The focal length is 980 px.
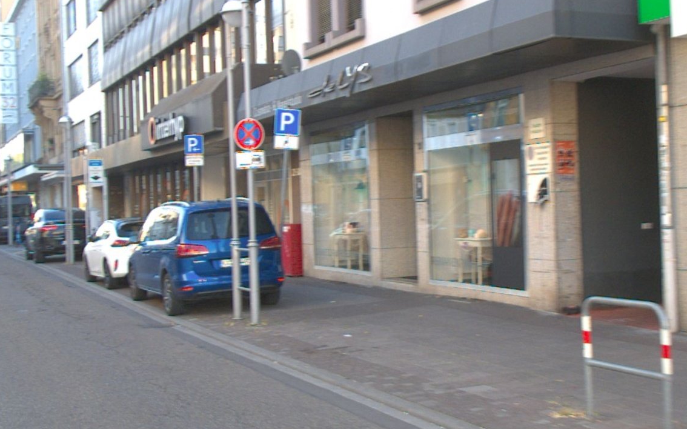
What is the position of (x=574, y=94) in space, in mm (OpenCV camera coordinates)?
(3090, -1529, 13014)

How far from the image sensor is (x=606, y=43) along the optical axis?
11.6 m

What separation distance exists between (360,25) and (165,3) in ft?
53.5

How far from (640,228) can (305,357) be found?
18.3ft

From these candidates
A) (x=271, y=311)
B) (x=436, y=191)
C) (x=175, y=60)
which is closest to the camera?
(x=271, y=311)

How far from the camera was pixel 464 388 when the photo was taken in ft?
27.3

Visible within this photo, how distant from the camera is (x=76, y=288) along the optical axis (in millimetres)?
20841

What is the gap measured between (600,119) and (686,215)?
2.77 meters

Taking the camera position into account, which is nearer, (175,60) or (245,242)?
(245,242)

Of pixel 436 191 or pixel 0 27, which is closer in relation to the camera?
pixel 436 191

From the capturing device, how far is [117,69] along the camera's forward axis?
40.2 metres

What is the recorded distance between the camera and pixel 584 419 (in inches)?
274

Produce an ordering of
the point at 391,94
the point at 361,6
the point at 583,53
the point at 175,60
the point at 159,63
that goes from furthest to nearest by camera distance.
the point at 159,63 → the point at 175,60 → the point at 361,6 → the point at 391,94 → the point at 583,53

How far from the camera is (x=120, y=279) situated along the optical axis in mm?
21056

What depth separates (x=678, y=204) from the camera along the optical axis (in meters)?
10.9

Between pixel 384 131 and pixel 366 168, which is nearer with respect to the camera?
pixel 384 131

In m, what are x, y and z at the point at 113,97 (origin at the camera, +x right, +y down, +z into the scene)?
(-9.97, -4.83, 42.57)

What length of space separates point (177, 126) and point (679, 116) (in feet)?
51.1

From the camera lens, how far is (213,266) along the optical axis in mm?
15207

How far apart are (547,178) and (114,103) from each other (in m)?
32.3

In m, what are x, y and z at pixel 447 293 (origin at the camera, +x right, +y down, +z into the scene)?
(1.63, 1.18, 15.32)

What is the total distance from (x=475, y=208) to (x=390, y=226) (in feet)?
7.96

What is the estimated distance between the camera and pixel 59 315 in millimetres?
15554
